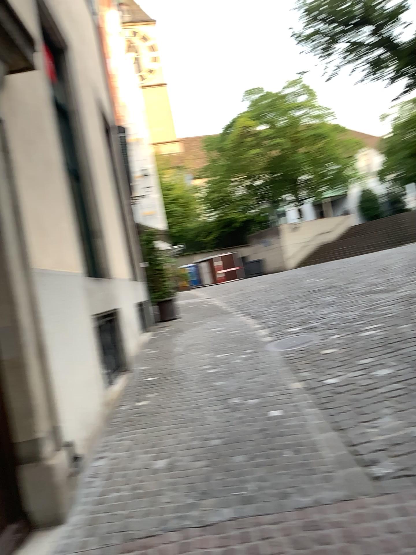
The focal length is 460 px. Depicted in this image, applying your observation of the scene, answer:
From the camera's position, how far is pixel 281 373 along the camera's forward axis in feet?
15.9

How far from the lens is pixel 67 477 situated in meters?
2.81

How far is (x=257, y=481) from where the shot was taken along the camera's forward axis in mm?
2771

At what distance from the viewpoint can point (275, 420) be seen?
11.9 feet

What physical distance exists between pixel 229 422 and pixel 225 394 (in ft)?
2.36

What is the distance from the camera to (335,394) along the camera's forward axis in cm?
393

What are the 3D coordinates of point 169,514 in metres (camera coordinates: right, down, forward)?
(-0.22, 1.34, 2.61)

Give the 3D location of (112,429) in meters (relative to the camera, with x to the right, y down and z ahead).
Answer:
(-0.85, 1.36, 4.12)

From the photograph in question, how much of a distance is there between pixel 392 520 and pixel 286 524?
50 centimetres

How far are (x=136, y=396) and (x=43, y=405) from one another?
2220mm

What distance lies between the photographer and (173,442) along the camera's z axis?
357 centimetres

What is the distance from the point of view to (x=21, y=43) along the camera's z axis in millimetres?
3082

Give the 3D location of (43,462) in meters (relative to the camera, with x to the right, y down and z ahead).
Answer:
(-0.97, 1.09, 2.72)

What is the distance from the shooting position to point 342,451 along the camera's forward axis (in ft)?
9.63

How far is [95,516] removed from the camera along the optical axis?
2727mm
